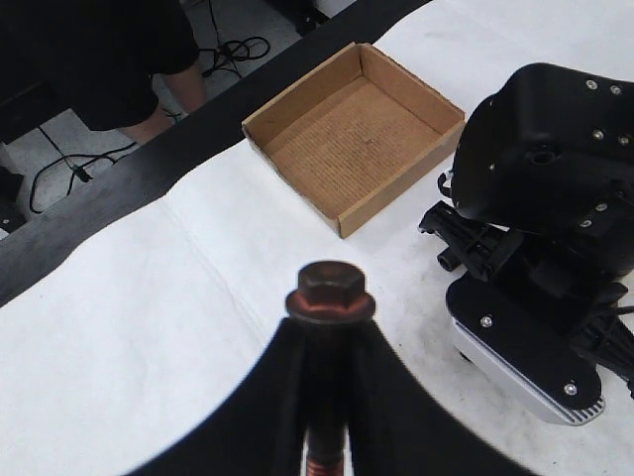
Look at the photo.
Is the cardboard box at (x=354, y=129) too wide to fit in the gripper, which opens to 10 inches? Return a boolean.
false

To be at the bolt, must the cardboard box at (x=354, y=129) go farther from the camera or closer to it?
closer

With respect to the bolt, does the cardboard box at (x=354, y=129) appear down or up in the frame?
up

